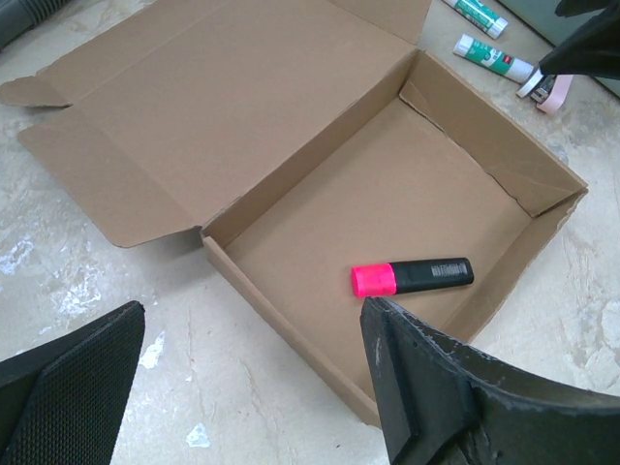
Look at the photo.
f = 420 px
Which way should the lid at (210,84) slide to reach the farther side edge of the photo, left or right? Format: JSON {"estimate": "right"}
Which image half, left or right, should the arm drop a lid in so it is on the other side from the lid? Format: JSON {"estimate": "right"}
